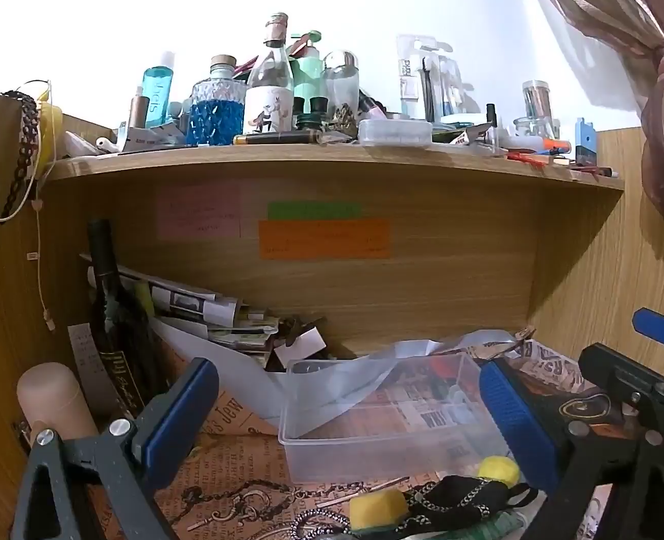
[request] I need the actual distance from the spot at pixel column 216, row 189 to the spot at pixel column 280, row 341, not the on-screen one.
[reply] 0.249 m
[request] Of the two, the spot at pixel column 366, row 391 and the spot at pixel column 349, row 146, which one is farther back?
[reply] the spot at pixel column 366, row 391
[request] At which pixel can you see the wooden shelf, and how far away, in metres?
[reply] column 329, row 155, 0.256 m
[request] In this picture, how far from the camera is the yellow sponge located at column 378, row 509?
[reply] 0.165 m
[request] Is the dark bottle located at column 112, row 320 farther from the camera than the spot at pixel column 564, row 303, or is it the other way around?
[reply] the spot at pixel column 564, row 303
